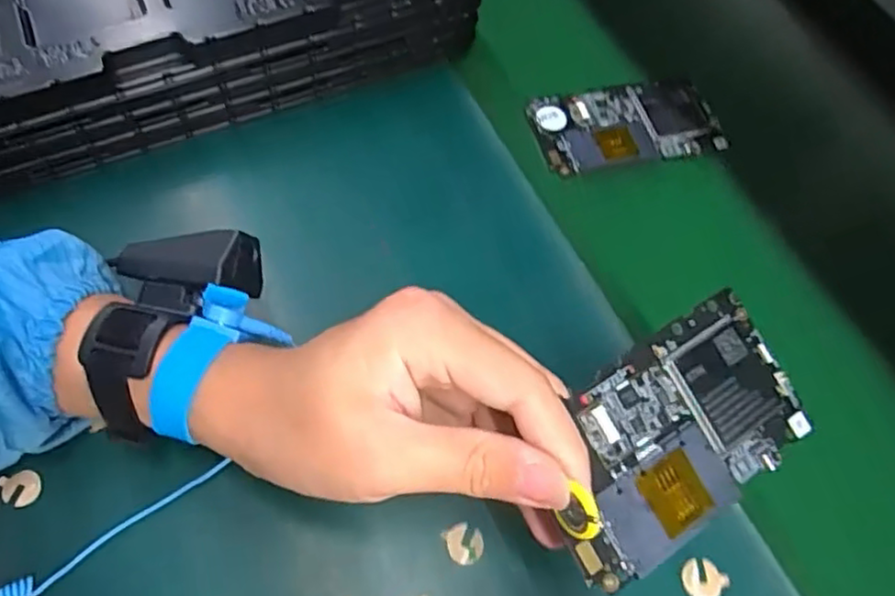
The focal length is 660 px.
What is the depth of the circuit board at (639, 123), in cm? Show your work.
Endpoints: (536, 140), (711, 111)
Physical size ≈ 12.0 cm
Size in the image = √((711 - 536)² + (140 - 111)²) = 177 px
Depth = focal length × physical size / size in the image = 660 × 12.0 / 177 = 44.7 cm
